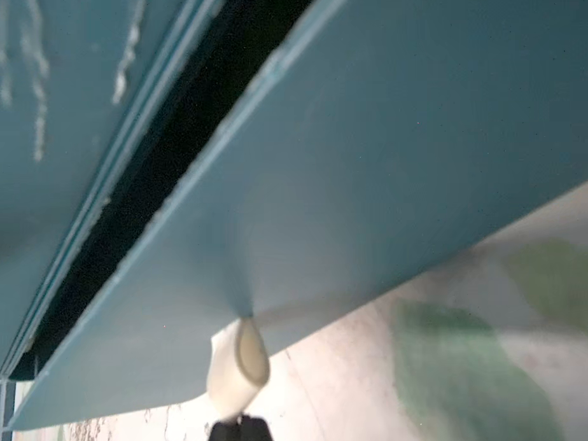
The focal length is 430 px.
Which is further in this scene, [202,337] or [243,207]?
[202,337]

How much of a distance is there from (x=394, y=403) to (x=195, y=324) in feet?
0.182

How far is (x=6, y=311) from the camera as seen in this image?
0.093m

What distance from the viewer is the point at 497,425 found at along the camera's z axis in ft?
0.326

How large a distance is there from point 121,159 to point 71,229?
21 millimetres

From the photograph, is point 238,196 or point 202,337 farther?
point 202,337

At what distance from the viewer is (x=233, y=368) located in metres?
0.094

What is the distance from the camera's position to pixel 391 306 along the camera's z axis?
0.119 meters

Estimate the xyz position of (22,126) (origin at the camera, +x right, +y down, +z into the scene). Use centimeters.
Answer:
(-3.4, -1.1, 4.8)

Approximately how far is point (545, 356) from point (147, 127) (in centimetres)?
8.5

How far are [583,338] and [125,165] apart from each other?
87 mm

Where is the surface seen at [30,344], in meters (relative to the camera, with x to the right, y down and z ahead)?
(-0.085, 0.037, 0.129)

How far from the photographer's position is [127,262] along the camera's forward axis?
6.3cm

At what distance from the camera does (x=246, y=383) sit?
0.093 meters

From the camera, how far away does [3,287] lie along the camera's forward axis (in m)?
0.083

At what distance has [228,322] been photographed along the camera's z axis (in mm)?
100

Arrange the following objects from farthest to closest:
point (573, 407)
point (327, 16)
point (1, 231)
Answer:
point (573, 407), point (1, 231), point (327, 16)

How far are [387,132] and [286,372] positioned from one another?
4.30 inches

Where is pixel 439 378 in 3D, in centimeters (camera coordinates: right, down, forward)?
(3.2, 3.4, 10.9)

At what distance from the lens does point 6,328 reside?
0.100 metres

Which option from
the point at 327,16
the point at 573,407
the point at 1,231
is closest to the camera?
the point at 327,16
